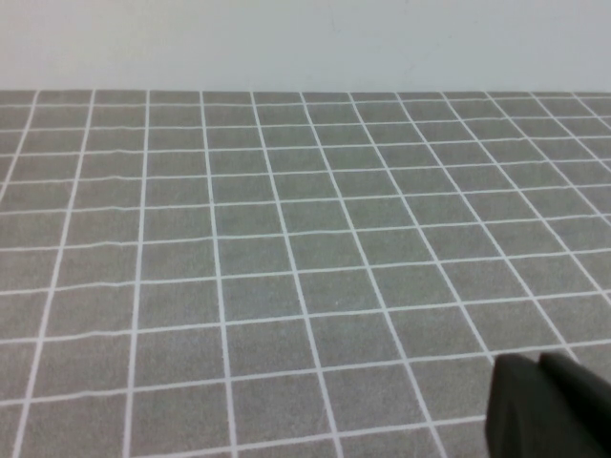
Q1. Checking: how far is the point at (498,303) from my camera right now?
A1. Approx. 30.3 cm

Q2. Estimate the distance from the camera to the point at (507,279).
A2. Approx. 31.7 cm

Q3. camera to the point at (107,369) distance pls
A3. Approx. 24.9 cm

Q4. So how far away from us is the point at (299,177) in this picture?
A4. Approx. 36.8 cm

Q5. What's the distance from my viewpoint to the point at (337,440)?
A5. Approx. 23.8 cm

Q6. Which lies at the greater depth: the point at (532,130) or the point at (79,279)?
A6. The point at (532,130)

Q7. How far would I have to move to get from the point at (507,279) to the point at (337,440) in a straight line?
A7. Approx. 14.0 cm

